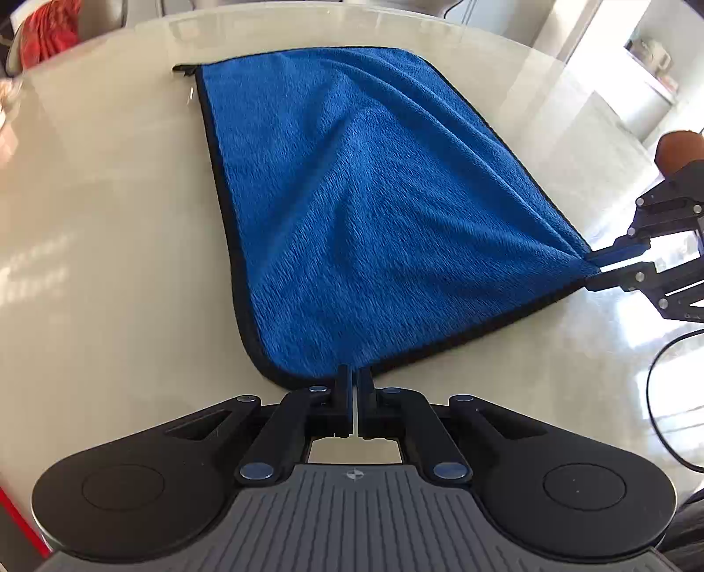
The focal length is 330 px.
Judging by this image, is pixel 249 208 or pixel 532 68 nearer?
pixel 249 208

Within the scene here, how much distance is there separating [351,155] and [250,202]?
0.254ft

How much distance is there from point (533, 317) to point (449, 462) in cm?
17.2

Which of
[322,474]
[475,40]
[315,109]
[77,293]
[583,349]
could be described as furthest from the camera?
[475,40]

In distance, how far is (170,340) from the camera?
0.509 ft

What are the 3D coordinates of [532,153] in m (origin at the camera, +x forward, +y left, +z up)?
(0.279, -0.181, 0.147)

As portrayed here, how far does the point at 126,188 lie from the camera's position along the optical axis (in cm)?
18.8

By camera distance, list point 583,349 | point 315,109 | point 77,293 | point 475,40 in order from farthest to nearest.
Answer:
point 475,40
point 315,109
point 583,349
point 77,293

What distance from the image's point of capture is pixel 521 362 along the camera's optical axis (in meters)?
0.184

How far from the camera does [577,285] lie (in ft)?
0.690

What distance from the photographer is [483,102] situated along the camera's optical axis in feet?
0.998

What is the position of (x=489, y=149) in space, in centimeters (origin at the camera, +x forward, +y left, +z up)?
(25.4, -11.8, 13.0)

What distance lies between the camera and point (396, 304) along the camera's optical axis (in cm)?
17.9

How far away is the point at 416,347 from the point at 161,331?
13.8 cm

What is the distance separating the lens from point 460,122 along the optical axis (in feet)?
0.858

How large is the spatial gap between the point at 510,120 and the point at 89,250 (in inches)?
16.04

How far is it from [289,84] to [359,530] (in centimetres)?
31.5

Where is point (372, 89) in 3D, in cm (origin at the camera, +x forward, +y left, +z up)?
(26.4, -1.6, 19.4)

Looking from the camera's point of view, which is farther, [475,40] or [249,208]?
[475,40]

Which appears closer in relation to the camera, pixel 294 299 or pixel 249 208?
pixel 294 299

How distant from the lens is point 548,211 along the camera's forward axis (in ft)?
0.780

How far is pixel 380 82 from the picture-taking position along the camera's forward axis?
26.8cm

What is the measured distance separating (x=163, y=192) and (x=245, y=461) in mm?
199
